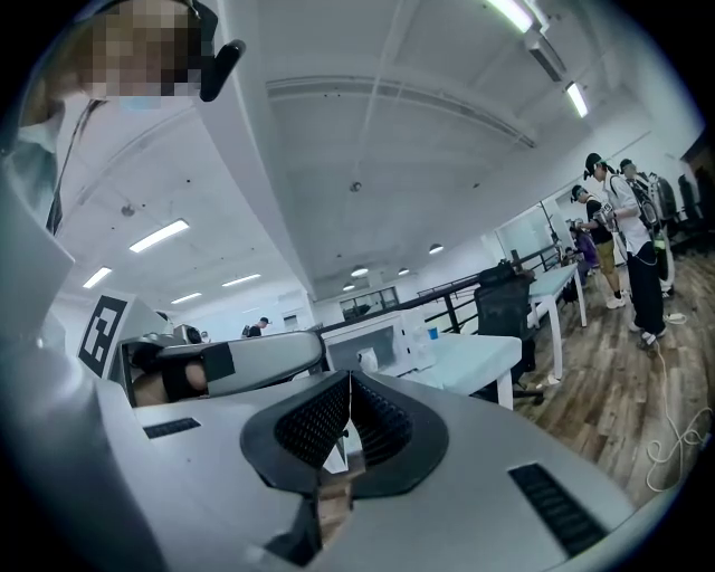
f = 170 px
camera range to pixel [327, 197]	3.1 metres
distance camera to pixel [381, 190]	3.3 metres
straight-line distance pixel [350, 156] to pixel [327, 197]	0.9 metres
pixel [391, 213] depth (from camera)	4.2 metres
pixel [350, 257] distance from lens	5.5 metres
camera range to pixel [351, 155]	2.3 metres
